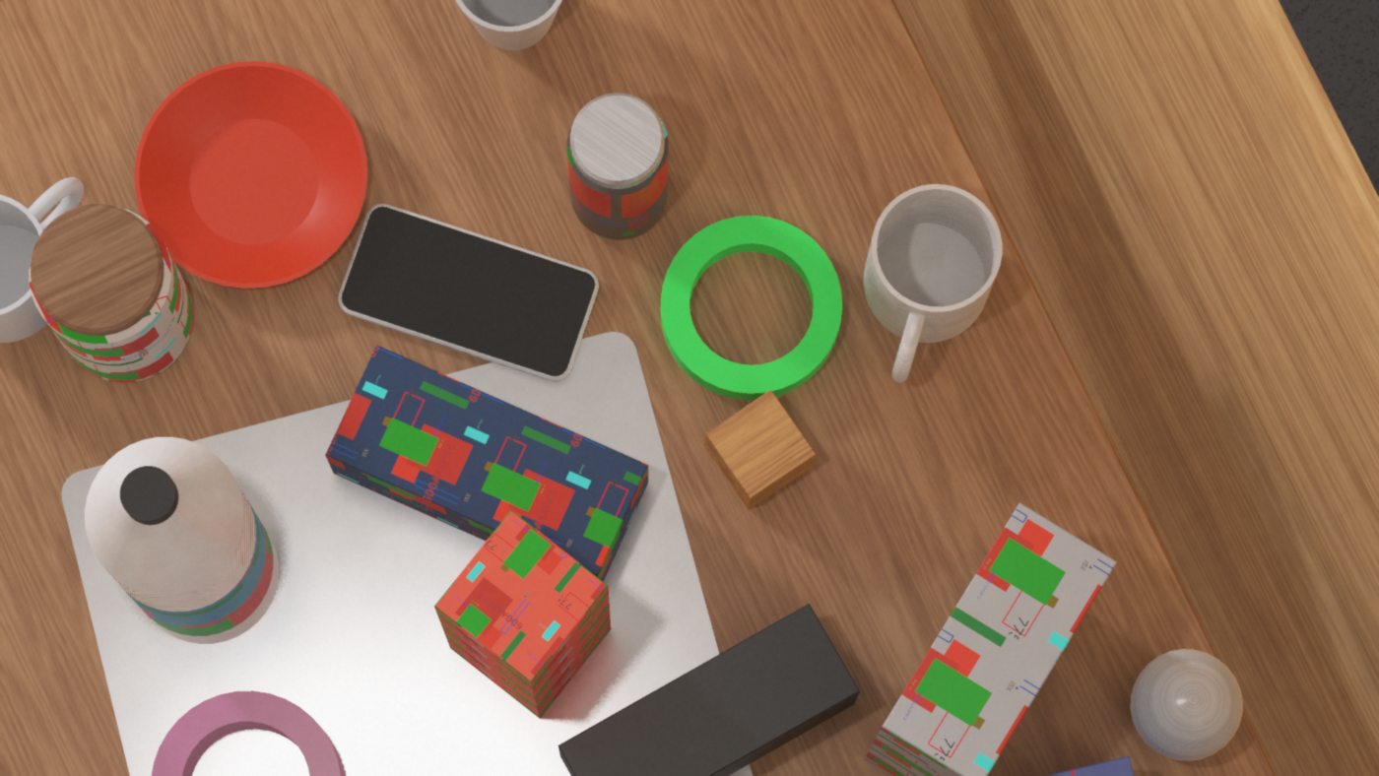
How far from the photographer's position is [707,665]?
2.491 m

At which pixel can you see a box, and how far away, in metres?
(525,614), 2.368 metres

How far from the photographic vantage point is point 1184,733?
8.210 ft

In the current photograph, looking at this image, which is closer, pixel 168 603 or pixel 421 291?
pixel 168 603

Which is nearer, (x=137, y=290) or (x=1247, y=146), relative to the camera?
(x=1247, y=146)

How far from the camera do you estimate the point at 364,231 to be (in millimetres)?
2604

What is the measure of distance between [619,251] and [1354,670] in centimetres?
52.1

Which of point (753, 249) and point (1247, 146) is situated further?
point (753, 249)

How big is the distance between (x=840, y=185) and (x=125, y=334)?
0.460 m

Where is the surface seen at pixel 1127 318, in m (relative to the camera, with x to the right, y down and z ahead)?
(0.290, -0.046, 2.799)

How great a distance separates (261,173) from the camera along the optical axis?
8.578ft

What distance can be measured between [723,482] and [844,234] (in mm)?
172

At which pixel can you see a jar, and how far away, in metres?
(618, 166), 2.470 metres

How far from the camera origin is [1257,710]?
9.744ft

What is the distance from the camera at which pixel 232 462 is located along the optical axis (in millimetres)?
2586

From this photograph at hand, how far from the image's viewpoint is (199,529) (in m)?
2.310

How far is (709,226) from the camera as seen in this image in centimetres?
259.1

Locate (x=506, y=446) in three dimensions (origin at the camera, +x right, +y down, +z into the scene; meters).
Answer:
(-0.109, 0.035, 2.517)

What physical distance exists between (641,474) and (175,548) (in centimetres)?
32.9
